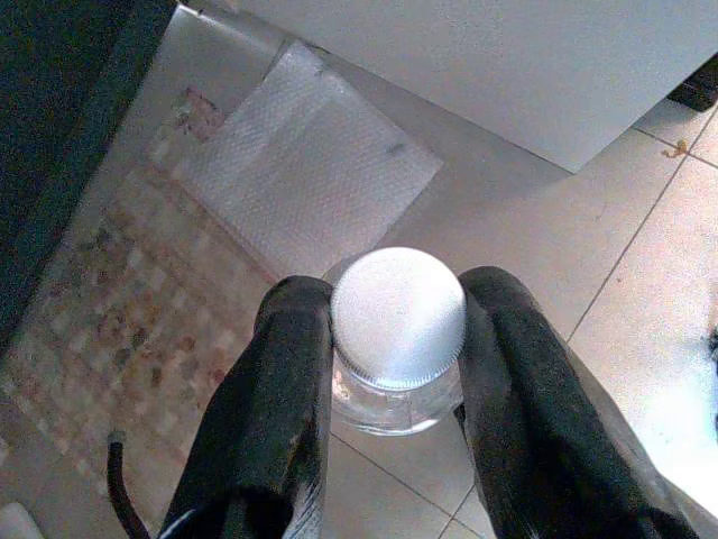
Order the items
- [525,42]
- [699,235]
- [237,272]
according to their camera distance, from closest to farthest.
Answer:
[525,42], [699,235], [237,272]

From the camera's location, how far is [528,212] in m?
0.62

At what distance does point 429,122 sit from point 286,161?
0.22 meters

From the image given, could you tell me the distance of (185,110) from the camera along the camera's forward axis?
72.0 centimetres

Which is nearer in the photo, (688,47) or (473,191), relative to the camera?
(688,47)

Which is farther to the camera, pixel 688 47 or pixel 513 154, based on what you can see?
pixel 513 154

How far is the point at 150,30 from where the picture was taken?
2.320 ft

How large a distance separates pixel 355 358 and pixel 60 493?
944 millimetres

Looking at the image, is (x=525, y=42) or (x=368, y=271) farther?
(x=525, y=42)

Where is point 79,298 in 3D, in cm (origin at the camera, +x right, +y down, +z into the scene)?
(-49.1, 5.1, 77.0)

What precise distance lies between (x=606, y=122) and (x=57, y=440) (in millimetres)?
948

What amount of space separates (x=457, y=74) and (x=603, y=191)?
26.2 cm

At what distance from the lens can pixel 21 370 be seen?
79.5 centimetres

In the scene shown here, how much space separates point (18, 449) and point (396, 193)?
79.7cm

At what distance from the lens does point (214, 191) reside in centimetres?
71.0

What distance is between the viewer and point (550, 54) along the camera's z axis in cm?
37.1

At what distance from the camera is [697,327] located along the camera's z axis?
0.58 meters

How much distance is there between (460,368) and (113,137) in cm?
82.8

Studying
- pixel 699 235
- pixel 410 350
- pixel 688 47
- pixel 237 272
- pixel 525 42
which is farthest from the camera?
pixel 237 272

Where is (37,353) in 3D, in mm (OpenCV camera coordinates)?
(-576, 149, 788)

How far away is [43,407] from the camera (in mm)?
785

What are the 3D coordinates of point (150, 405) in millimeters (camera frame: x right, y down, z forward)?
(-353, 226, 741)

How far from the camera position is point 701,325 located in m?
0.58
